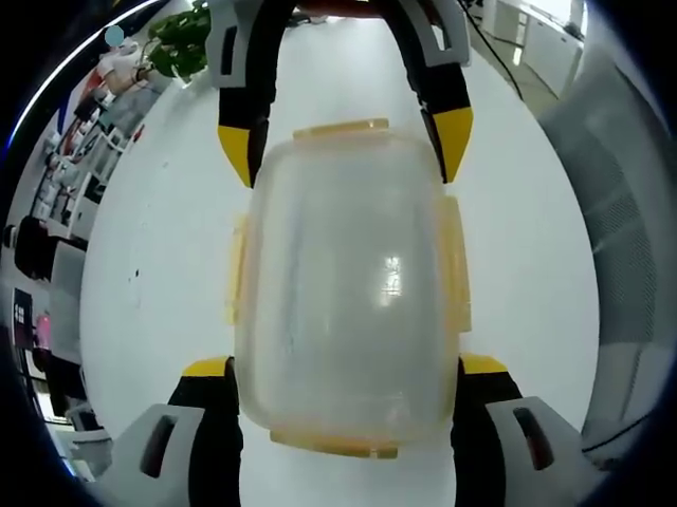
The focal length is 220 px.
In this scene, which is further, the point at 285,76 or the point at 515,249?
the point at 285,76

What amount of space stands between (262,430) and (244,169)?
217mm

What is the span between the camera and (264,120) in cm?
10.6

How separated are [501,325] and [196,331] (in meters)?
0.287

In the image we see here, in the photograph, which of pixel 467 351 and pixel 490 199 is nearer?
pixel 467 351

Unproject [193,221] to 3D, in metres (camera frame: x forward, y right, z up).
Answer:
(0.234, -0.189, 0.042)

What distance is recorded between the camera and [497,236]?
0.512ft

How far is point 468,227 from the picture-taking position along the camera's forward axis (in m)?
0.164

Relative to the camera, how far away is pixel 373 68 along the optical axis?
0.824 feet

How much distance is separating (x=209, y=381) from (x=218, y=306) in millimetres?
142

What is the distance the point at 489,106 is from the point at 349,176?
22.8 centimetres

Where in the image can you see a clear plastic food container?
(344, 285)

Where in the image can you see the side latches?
[454, 264]

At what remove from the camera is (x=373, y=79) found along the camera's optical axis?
240 mm

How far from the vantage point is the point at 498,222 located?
159 millimetres

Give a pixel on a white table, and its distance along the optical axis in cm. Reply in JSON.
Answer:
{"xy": [159, 264], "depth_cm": 23.3}

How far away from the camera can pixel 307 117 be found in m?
0.238

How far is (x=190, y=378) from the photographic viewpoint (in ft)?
0.221

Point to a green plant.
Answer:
[180, 42]

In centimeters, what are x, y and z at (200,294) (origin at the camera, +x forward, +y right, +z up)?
(20.2, -15.3, -4.2)

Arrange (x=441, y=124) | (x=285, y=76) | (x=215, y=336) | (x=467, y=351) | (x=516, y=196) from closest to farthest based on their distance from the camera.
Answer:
(x=441, y=124), (x=467, y=351), (x=516, y=196), (x=215, y=336), (x=285, y=76)
